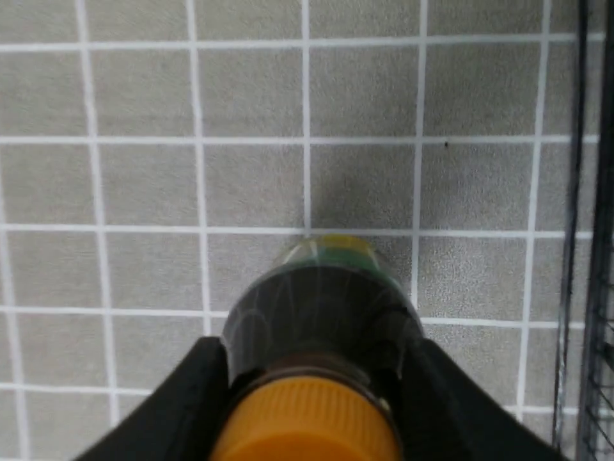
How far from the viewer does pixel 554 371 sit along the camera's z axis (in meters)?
0.249

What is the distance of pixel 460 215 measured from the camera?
0.243m

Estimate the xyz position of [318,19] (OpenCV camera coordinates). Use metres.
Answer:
(0.004, -0.085, 0.235)

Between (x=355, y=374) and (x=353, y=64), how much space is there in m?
0.164

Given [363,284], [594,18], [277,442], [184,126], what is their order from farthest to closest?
1. [184,126]
2. [594,18]
3. [363,284]
4. [277,442]

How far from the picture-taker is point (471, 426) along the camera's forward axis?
0.269 ft

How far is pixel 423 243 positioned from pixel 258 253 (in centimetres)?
7.2

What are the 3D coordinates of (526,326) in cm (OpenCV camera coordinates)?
(9.3, 4.1, 24.7)

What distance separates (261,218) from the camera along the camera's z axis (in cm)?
25.4

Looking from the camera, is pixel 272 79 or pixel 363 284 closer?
pixel 363 284

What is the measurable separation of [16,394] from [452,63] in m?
0.255

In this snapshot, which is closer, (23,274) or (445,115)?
(445,115)

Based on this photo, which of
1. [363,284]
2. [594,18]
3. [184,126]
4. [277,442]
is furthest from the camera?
[184,126]

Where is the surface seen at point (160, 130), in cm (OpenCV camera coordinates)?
(-6.4, -4.3, 25.2)

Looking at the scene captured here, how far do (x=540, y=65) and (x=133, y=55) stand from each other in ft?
0.545

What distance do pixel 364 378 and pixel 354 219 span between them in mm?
150

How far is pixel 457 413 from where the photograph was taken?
85 mm

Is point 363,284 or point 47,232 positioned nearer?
point 363,284

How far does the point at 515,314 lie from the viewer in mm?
247

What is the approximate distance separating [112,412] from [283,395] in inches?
8.66

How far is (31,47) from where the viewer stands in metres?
0.252

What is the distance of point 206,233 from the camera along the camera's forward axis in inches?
10.16

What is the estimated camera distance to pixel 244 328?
0.124m
